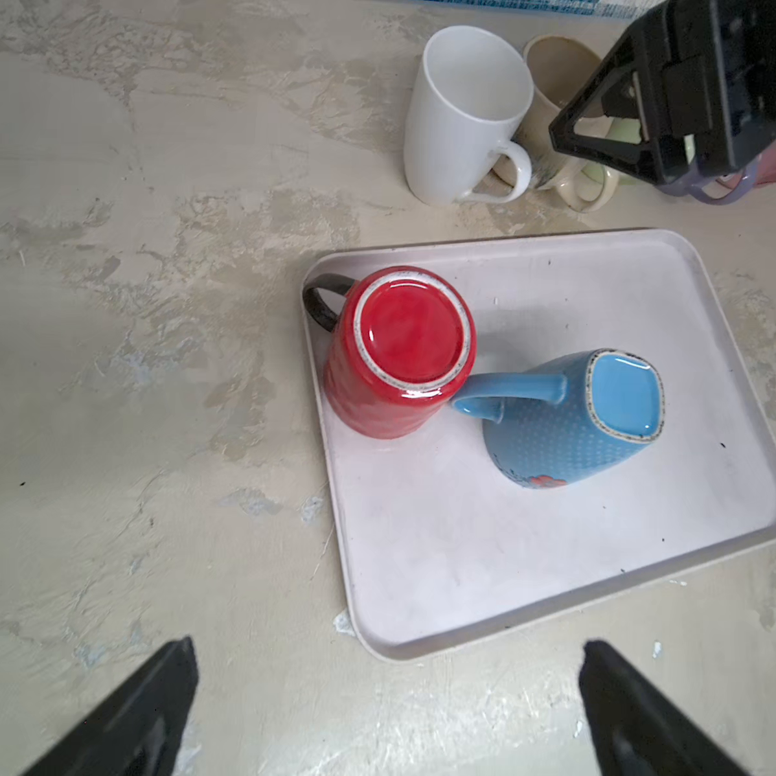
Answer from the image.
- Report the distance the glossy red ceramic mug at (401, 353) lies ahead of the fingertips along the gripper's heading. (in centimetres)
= 15.0
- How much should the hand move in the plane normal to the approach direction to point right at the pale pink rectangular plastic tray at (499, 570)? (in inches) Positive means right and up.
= 2.9, -6.3
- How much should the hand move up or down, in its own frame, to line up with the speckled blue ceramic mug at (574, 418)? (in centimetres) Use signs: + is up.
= -4.2
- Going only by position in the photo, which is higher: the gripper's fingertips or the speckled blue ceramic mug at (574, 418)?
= the speckled blue ceramic mug at (574, 418)
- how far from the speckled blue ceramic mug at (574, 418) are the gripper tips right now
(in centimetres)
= 18.2
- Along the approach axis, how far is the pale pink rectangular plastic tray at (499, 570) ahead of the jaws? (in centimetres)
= 14.8
